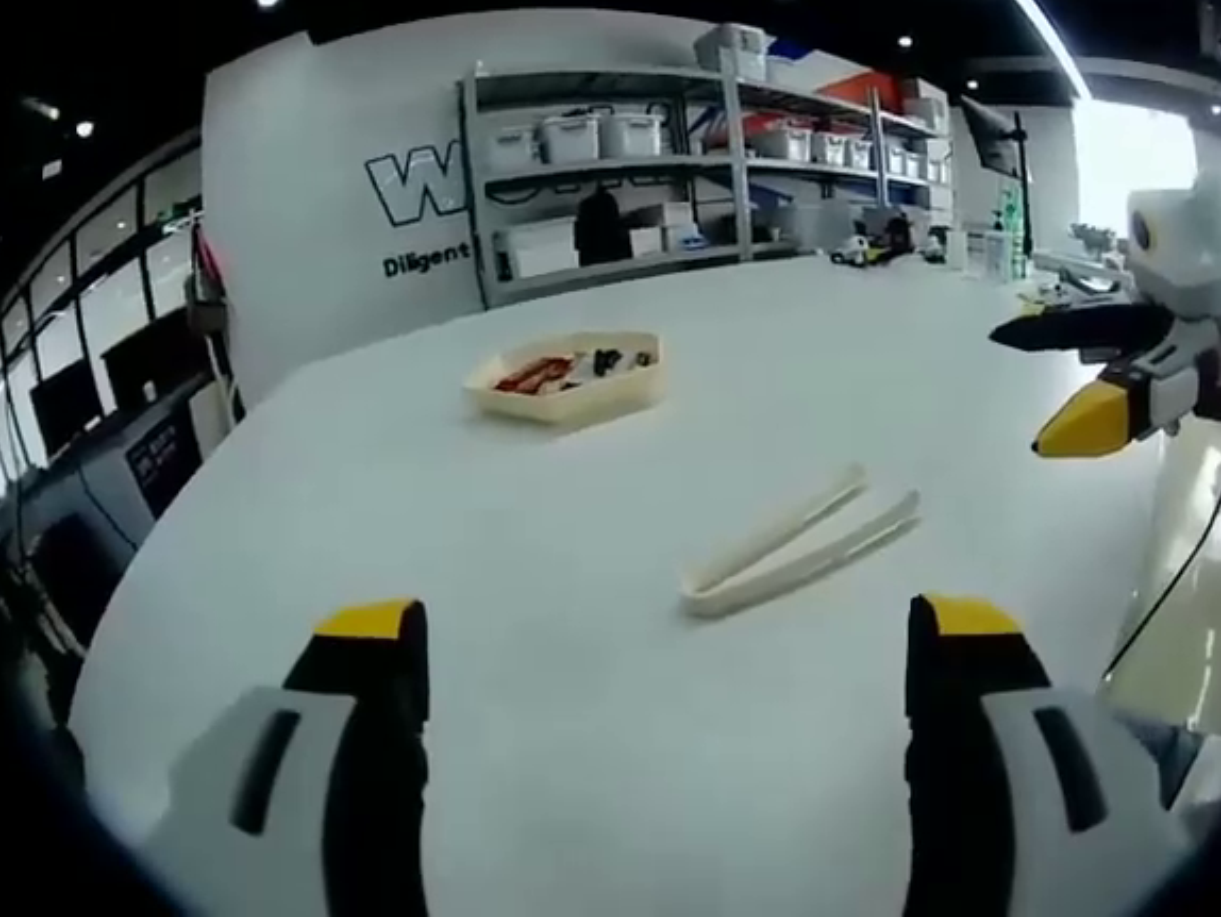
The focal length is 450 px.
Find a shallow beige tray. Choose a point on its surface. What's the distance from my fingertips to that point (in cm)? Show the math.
Where the fingertips would meet: at (656, 581), depth ≈ 12.4 cm
Shallow beige tray: at (634, 390), depth ≈ 39.5 cm
Ahead = object depth - fingertip depth = 39.5 - 12.4 = 27.1 cm
Right of the fingertips ≈ -2.4 cm
Down from the fingertips ≈ -6.6 cm
Distance = √(ahead² + right² + down²) = √(27.1² + (-2.4)² + (-6.6)²) = 28.0 cm
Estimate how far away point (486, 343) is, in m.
0.696
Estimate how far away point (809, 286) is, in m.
0.882
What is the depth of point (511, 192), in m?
2.305
